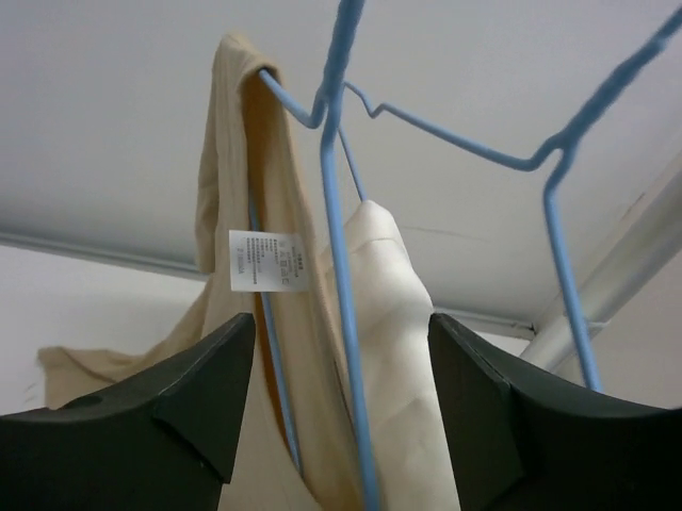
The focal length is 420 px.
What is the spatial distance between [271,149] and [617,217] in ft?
2.097

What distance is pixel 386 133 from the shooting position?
566 millimetres

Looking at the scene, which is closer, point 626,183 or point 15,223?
point 626,183

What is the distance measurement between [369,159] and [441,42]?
0.573 feet

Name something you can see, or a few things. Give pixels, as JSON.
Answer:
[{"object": "t-shirt", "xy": [229, 128]}]

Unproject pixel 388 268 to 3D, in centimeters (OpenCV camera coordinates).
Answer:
(2.2, 0.4, 23.2)

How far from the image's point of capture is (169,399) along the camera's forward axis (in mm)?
77

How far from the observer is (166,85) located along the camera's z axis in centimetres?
52.9

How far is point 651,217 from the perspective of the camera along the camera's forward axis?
0.174 m

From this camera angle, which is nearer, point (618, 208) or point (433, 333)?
point (433, 333)

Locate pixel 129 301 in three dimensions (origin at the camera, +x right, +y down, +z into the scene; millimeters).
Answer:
(-339, 64, 643)

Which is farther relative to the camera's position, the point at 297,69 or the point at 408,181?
the point at 408,181

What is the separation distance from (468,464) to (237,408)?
6.5 cm

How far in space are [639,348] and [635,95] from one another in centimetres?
34.3

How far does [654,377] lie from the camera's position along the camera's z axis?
554 millimetres

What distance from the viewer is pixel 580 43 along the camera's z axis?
1.589 feet

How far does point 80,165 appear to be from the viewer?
0.614 metres

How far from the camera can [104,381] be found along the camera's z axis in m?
0.554
